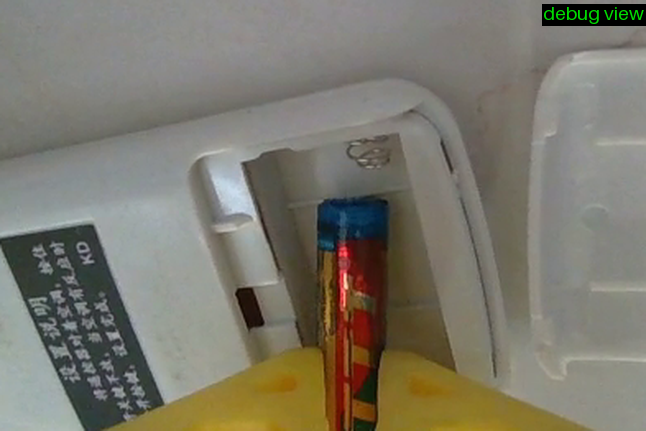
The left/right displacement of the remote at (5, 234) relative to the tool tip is 5.3 cm left.
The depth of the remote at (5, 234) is 9.6 cm.
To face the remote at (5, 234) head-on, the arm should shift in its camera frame up.
